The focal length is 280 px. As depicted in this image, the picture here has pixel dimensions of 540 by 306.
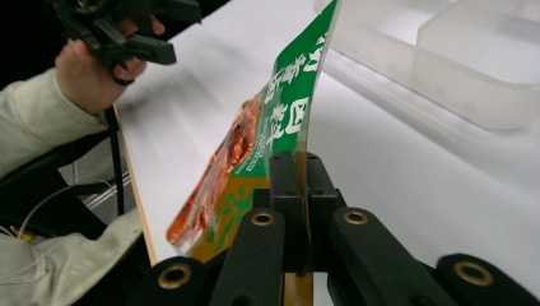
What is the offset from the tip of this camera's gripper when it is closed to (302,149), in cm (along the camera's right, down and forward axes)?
(0.3, -0.8, -1.6)

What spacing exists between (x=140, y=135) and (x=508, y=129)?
372mm

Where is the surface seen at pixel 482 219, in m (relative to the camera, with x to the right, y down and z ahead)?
(0.136, 0.043, 0.176)

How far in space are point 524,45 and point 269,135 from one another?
0.805ft

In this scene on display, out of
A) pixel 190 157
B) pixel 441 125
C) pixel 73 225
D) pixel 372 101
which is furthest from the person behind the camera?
pixel 73 225

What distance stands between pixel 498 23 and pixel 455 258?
0.282 metres

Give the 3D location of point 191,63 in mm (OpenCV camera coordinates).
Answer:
(-119, -137, 422)

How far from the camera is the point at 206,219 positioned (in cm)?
23.0

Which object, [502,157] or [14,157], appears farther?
[14,157]

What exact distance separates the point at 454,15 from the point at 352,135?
4.54 inches

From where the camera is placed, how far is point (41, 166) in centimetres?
35.8

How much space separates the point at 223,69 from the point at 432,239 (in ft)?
1.035

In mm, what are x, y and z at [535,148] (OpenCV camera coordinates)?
(183, -3, 190)

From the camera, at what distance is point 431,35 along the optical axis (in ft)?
0.675

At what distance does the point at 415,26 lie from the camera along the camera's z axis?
298 mm

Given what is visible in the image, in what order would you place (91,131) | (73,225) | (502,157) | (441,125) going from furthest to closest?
(73,225) → (91,131) → (441,125) → (502,157)

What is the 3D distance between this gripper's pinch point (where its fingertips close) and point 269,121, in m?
0.064

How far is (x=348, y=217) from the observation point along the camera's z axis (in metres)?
0.071

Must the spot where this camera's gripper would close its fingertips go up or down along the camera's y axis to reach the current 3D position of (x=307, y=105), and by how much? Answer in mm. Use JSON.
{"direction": "up", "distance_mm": 25}

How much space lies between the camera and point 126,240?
30.4cm

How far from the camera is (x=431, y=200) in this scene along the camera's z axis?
194mm

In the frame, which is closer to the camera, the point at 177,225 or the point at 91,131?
the point at 177,225

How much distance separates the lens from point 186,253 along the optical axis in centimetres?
22.9

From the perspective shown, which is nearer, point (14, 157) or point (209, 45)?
point (14, 157)

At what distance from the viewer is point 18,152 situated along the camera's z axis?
0.338 metres

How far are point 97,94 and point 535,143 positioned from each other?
16.40 inches

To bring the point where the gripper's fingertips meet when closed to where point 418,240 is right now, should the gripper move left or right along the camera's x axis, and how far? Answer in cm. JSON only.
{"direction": "right", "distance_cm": 9.0}
